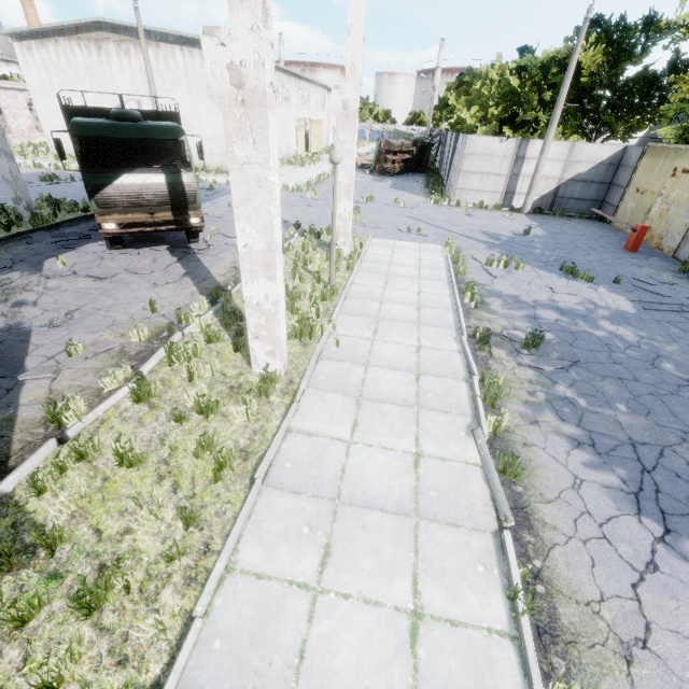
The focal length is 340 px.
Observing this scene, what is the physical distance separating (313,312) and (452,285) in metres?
4.65

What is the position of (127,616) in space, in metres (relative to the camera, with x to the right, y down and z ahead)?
(-2.07, 2.59, 3.29)

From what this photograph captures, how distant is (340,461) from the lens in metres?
4.91

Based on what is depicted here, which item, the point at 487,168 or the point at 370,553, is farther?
the point at 487,168

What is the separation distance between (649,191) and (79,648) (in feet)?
77.6

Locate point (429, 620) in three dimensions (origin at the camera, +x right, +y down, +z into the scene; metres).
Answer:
(0.83, 2.71, 3.39)

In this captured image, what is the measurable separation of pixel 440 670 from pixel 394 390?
3816 mm

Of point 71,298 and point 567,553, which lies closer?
point 567,553

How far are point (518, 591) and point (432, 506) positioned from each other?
4.00ft

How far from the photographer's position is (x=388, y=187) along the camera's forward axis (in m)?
25.8

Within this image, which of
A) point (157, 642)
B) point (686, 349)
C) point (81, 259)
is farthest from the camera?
point (81, 259)

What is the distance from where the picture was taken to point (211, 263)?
1106 cm

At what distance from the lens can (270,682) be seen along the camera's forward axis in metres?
2.96

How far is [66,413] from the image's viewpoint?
16.1 ft

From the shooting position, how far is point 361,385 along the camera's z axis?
6.33 m

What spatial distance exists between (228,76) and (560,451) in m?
6.83

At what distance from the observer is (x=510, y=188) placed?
815 inches

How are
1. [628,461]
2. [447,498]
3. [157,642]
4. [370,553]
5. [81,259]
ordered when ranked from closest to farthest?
[157,642] → [370,553] → [447,498] → [628,461] → [81,259]

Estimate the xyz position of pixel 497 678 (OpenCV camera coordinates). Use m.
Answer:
(1.36, 2.96, 3.05)

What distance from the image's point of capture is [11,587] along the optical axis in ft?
11.3

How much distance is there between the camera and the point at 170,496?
4.32 metres

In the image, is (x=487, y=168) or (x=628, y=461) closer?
(x=628, y=461)

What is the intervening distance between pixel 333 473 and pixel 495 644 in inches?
95.2
